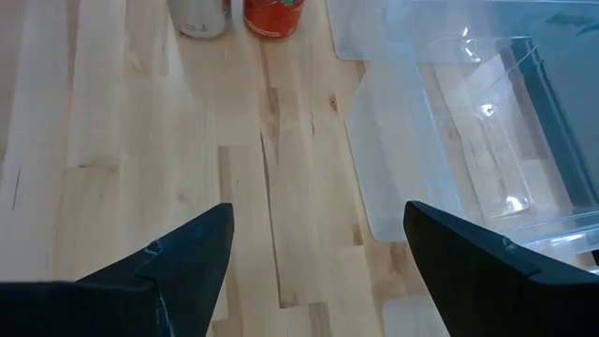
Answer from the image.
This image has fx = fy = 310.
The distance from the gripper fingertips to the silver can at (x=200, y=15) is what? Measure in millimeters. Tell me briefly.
Estimated at 273 mm.

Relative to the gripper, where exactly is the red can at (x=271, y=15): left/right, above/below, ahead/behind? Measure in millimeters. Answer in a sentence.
Move the gripper 37 mm to the left, 91 mm up and 246 mm forward.

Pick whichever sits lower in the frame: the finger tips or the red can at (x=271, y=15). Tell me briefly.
In the frame, the finger tips appear lower than the red can at (x=271, y=15).

